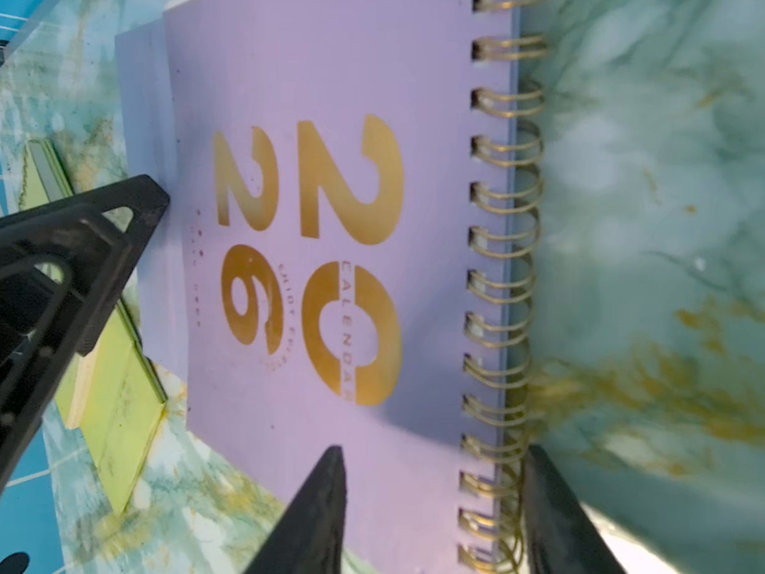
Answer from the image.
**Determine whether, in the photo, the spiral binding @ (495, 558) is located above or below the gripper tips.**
below

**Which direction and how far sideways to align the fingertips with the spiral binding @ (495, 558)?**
0.017 metres right

